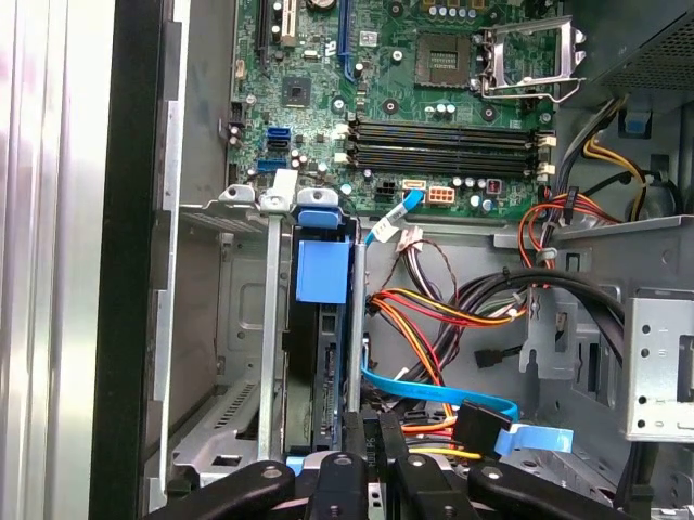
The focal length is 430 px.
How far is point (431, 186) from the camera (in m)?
0.314
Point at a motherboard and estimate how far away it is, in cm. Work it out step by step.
Pixel: (355, 92)
Edges: (232, 104), (552, 110)
Span in pixels = √((552 - 232)² + (110 - 104)²) = 320 px
Actual span ≈ 24.3 cm
Distance from the camera = focal length · actual span / span in pixels = 430 · 24.3 / 320 = 32.7 cm
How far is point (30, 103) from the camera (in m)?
0.336
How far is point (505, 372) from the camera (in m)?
0.340
